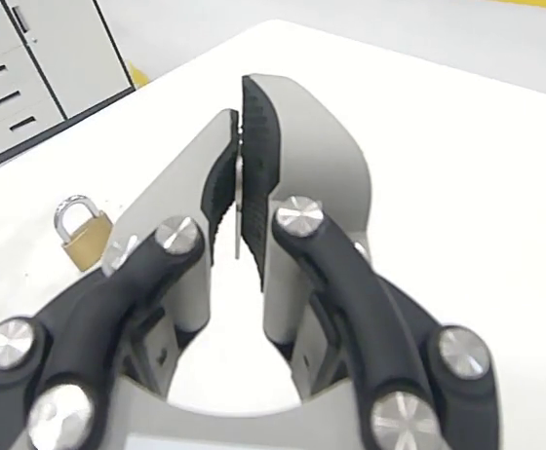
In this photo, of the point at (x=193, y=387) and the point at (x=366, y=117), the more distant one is the point at (x=366, y=117).
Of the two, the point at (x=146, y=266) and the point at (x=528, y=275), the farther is the point at (x=528, y=275).
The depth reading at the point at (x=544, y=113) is 38.7 cm.
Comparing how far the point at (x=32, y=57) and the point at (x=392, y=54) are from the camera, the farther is the point at (x=32, y=57).
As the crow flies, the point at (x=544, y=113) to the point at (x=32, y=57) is 195.8 cm.
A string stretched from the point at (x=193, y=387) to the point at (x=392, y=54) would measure 39.8 cm.
